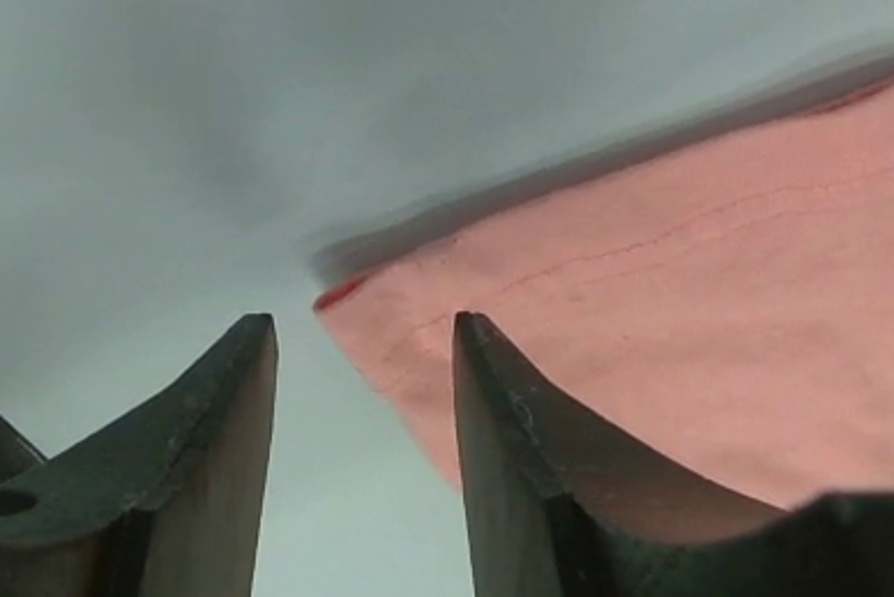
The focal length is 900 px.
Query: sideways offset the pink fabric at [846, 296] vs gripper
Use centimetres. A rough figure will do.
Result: 10 centimetres to the right
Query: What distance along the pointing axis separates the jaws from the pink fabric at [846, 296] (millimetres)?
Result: 25 millimetres
